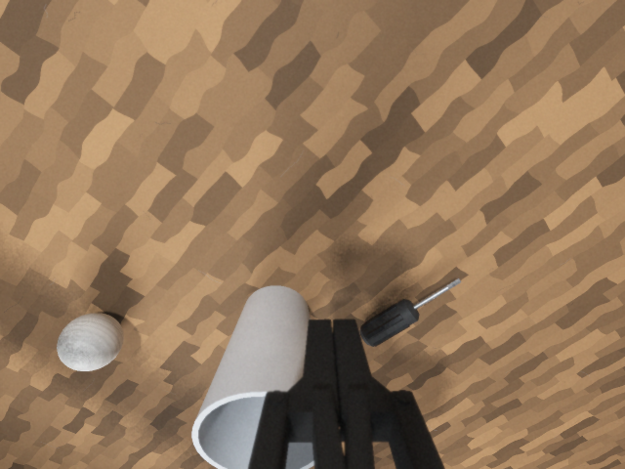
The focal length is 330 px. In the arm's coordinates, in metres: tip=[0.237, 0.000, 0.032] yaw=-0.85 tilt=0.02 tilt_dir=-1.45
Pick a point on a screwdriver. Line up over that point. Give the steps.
Screwdriver: at (396, 319)
Spot straight below the gripper: (321, 239)
Gap right in the picture ≈ 0.055 m
Gap up in the picture ≈ -0.057 m
Picture right, in the arm's axes = (cos(yaw), sin(yaw)) = (cos(-0.85), sin(-0.85)) = (0.660, -0.751)
Picture up, in the arm's axes = (-sin(yaw), cos(yaw)) = (0.751, 0.660)
Move = gap right · picture right + gap up · picture up = 0.055 · (0.660, -0.751) + (-0.057) · (0.751, 0.660) = (-0.007, -0.079) m
Goal = tip + move = (0.237, 0.000) + (-0.007, -0.079) = (0.230, -0.079) m
Distance to move = √((-0.007)² + (-0.079)²) = 0.079 m
Lined up to begin with (within 0.02 m)? 0.079 ≥ 0.02, so no
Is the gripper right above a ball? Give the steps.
Ball: at (90, 342)
Spot straight below the gripper: (321, 239)
Gap right in the picture ≈ -0.156 m
Gap up in the picture ≈ -0.059 m
Picture right, in the arm's axes = (cos(yaw), sin(yaw)) = (cos(-0.85), sin(-0.85)) = (0.660, -0.751)
Picture up, in the arm's axes = (-sin(yaw), cos(yaw)) = (0.751, 0.660)
Move = gap right · picture right + gap up · picture up = -0.156 · (0.660, -0.751) + (-0.059) · (0.751, 0.660) = (-0.147, 0.078) m
Goal = tip + move = (0.237, 0.000) + (-0.147, 0.078) = (0.090, 0.078) m
Distance to move = √((-0.147)² + 0.078²) = 0.166 m
Lined up (within 0.02 m)? 0.166 ≥ 0.02, so no
